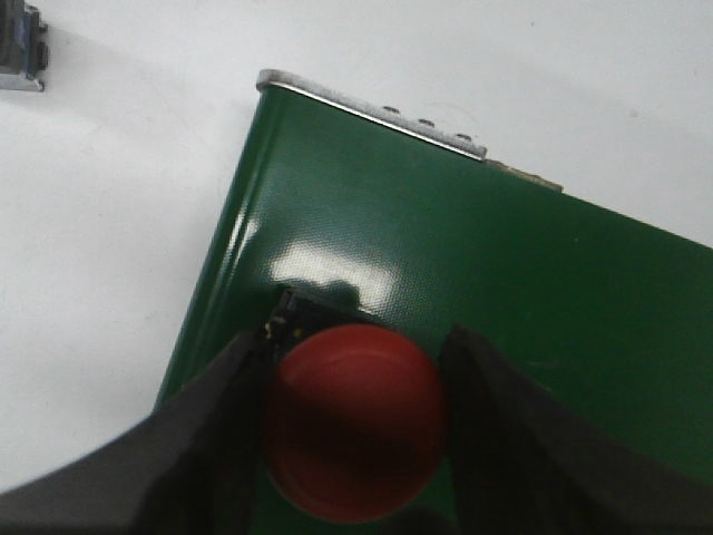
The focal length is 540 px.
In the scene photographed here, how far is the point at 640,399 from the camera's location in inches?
7.92

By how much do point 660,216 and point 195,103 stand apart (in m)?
0.235

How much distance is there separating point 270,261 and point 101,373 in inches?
4.29

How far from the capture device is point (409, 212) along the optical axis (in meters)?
0.186

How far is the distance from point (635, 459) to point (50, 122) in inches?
9.49

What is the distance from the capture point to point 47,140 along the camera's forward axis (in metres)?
0.230

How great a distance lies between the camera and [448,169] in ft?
0.617

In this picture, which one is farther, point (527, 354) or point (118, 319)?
point (118, 319)

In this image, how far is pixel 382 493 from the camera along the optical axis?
0.111 meters

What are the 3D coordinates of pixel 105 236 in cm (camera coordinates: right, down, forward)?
(-10.7, -0.3, 23.3)

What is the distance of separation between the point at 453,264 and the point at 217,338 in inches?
3.24

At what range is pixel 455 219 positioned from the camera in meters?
0.189

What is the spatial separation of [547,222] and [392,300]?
6.3 centimetres

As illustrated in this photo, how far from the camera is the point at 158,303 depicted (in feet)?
0.779

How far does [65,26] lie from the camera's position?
23.2cm

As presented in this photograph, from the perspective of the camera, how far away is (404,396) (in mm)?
113

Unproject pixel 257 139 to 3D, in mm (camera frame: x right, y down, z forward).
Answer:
(-33, -34, 181)

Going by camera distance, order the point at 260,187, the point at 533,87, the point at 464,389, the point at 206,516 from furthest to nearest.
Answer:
1. the point at 533,87
2. the point at 260,187
3. the point at 464,389
4. the point at 206,516

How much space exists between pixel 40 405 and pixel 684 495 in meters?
0.239

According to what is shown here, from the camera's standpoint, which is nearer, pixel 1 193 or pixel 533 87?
pixel 1 193

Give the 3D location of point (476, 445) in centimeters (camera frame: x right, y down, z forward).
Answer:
(2.2, 3.8, 10.2)

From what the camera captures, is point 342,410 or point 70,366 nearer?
point 342,410

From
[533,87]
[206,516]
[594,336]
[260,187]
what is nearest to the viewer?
[206,516]
